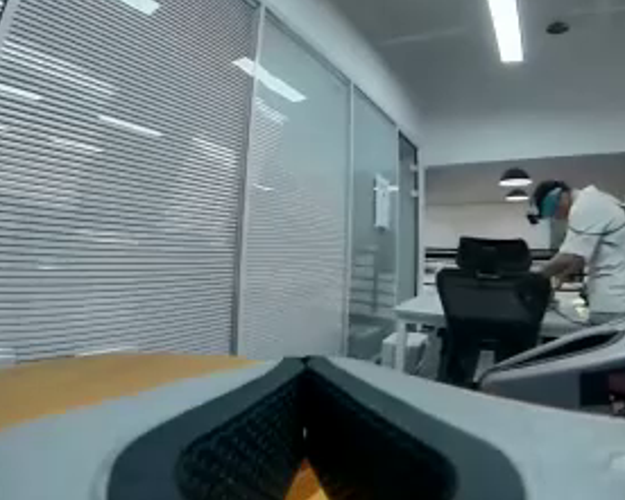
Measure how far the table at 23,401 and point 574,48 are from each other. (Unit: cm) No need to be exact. 503 cm.
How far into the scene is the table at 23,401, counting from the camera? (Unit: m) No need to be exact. 0.57 m.
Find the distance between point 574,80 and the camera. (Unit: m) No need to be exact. 3.06 m.
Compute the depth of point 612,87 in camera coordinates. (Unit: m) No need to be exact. 2.87 m.
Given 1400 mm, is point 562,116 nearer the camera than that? Nope.
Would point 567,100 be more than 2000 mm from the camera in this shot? Yep.
